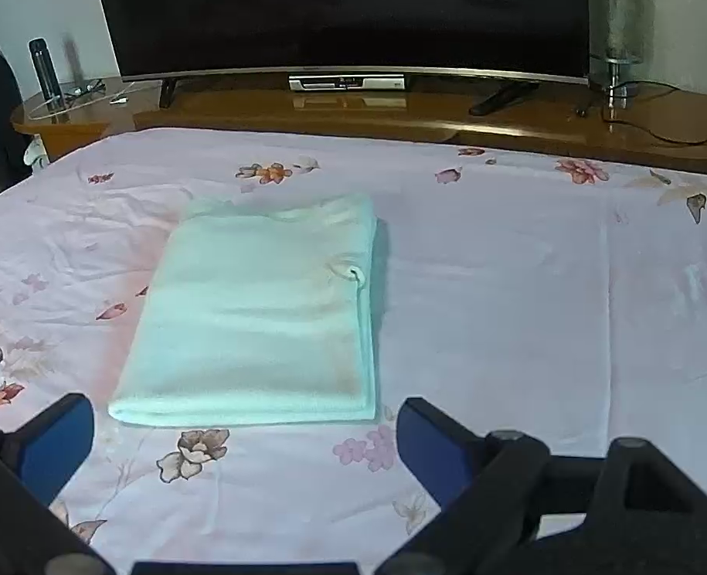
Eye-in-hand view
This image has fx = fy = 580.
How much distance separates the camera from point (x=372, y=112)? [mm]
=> 1147
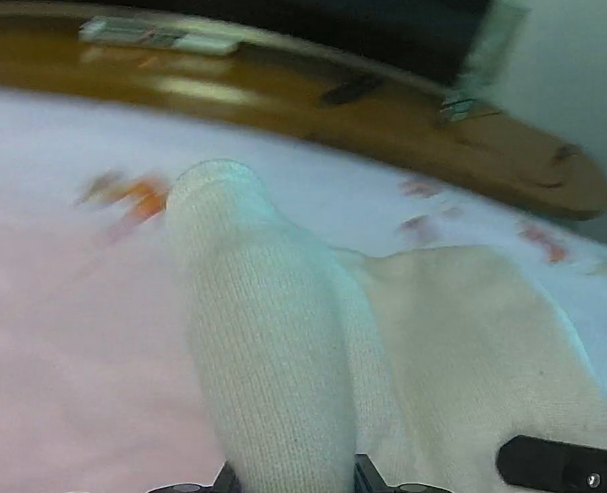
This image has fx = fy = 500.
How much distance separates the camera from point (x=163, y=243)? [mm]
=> 312
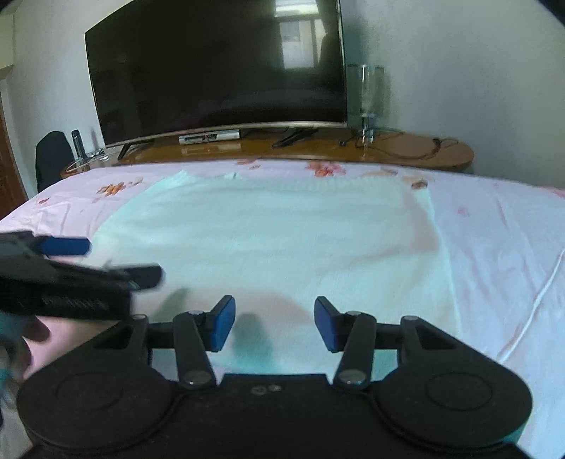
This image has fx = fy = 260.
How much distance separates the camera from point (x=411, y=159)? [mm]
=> 671
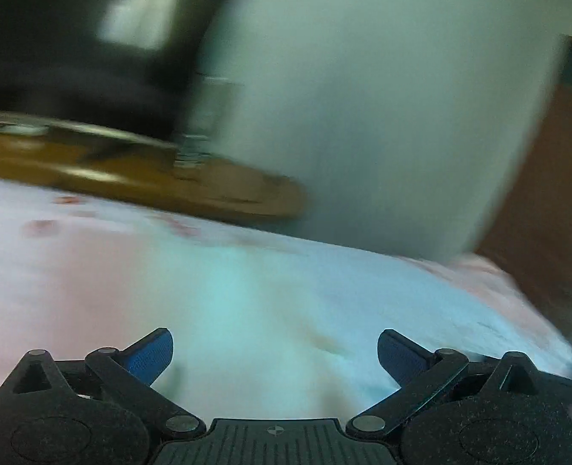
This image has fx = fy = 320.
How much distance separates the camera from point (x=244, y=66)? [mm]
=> 944
